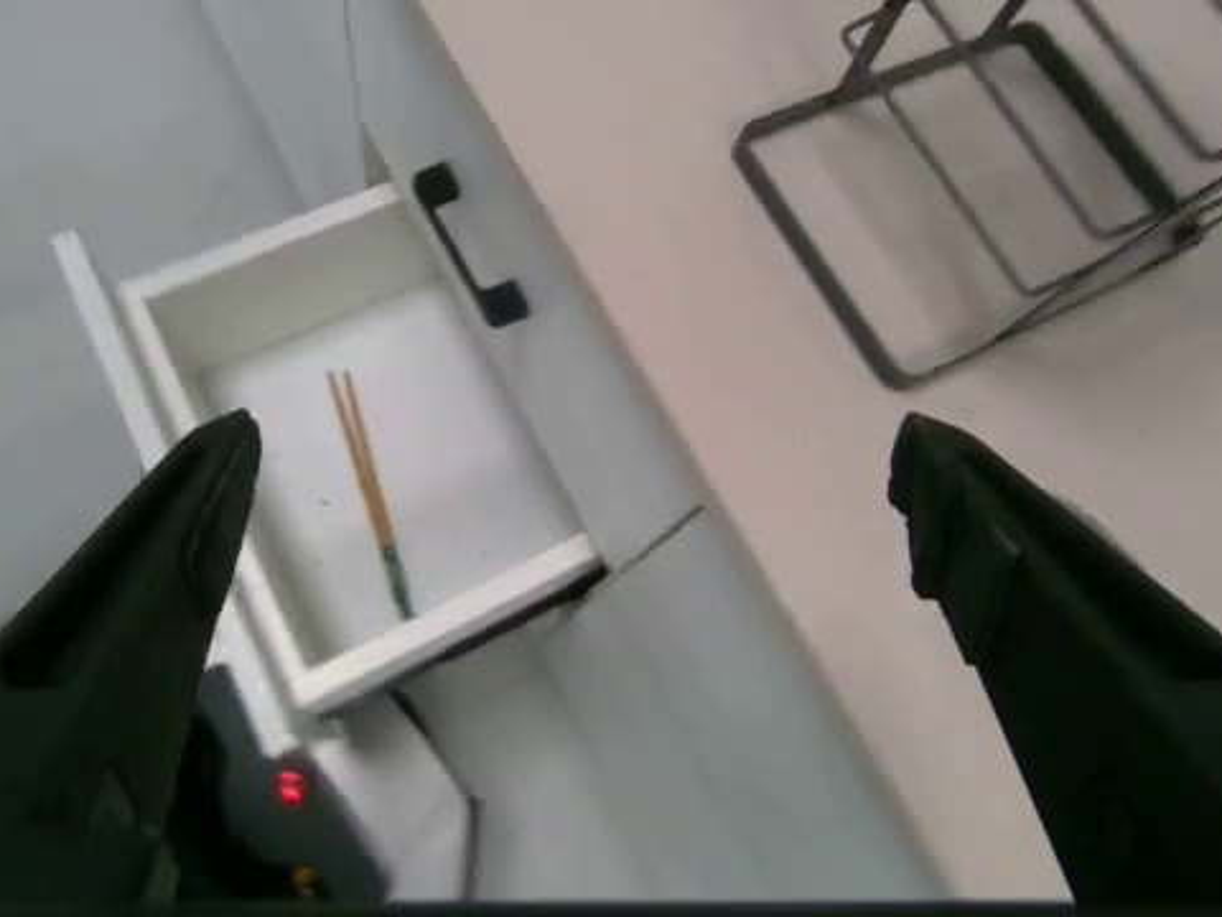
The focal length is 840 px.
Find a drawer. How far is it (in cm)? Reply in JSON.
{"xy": [314, 296], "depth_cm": 68.6}
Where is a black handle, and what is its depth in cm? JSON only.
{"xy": [502, 301], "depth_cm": 43.6}
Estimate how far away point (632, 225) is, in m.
0.32
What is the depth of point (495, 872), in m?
0.96
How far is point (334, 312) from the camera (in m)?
0.72
